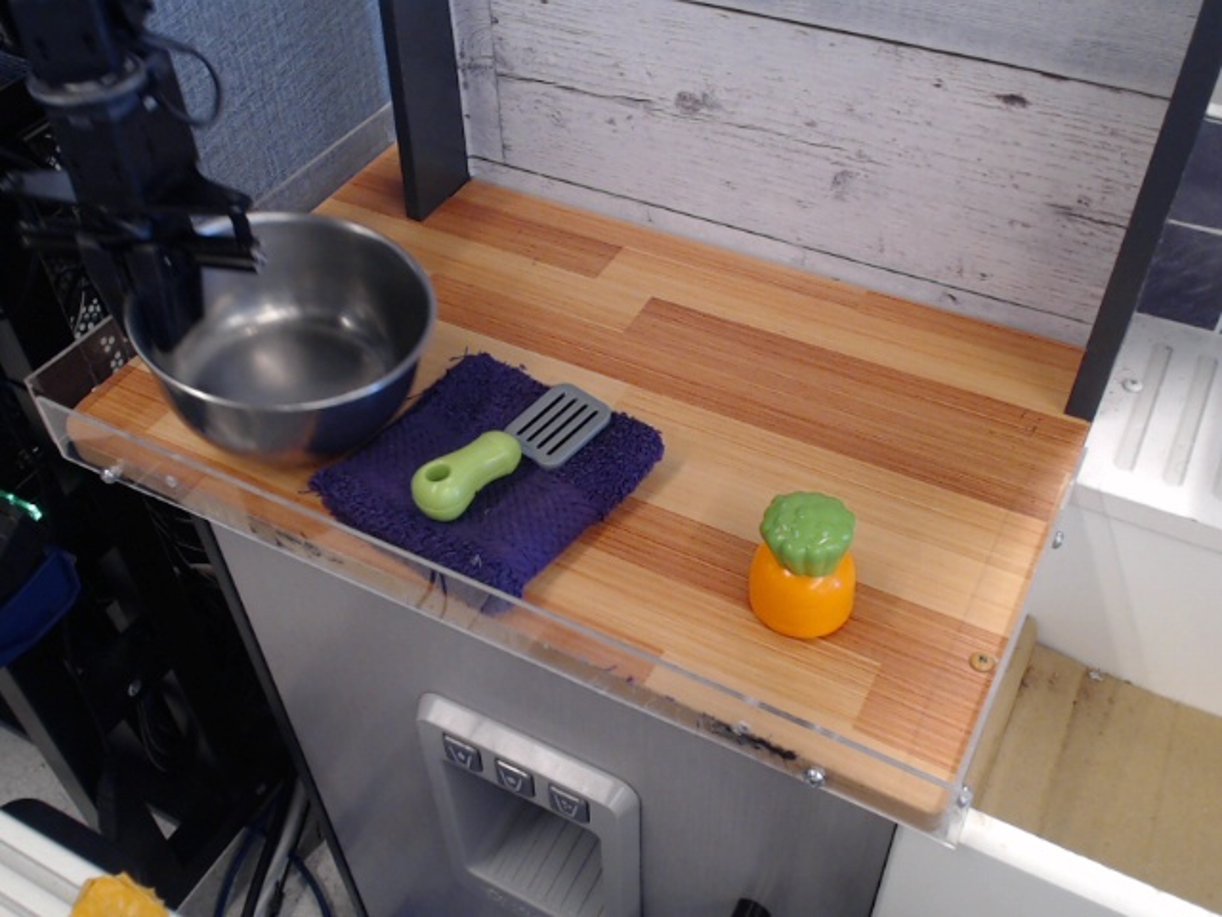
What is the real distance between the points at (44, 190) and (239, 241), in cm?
7.8
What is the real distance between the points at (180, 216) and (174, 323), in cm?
4.3
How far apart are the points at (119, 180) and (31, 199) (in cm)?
5.6
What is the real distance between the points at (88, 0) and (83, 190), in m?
0.073
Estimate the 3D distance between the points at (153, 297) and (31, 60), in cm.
9.6
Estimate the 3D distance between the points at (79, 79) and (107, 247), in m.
0.068
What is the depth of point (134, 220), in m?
0.469
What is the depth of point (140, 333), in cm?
48.1
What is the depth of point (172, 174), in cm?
45.5
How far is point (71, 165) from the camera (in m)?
0.433
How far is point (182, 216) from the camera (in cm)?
45.7
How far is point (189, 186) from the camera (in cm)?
44.7
